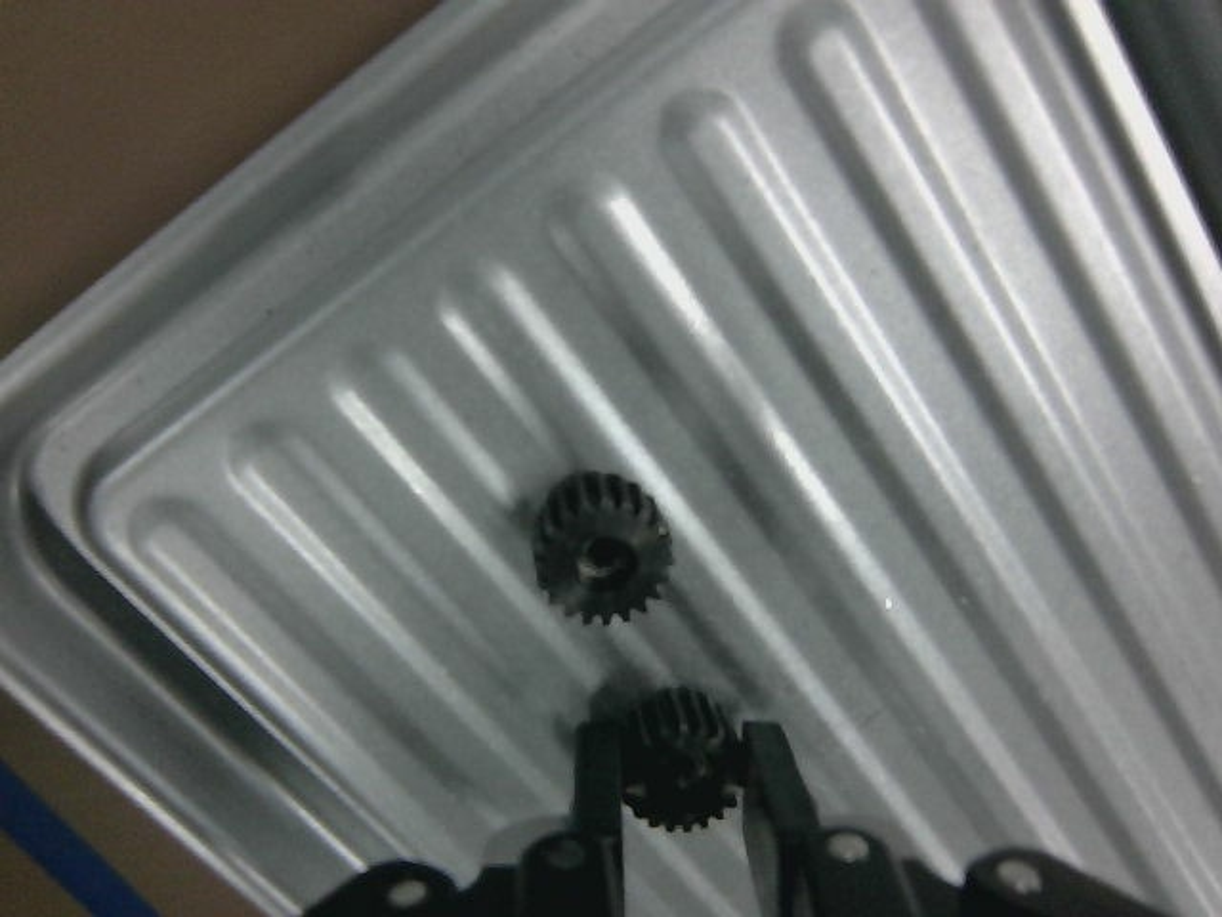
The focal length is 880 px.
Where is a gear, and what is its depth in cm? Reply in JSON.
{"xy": [604, 554], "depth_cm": 13.3}
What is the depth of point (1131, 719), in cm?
16.5
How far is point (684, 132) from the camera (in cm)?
12.4
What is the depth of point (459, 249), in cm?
12.6
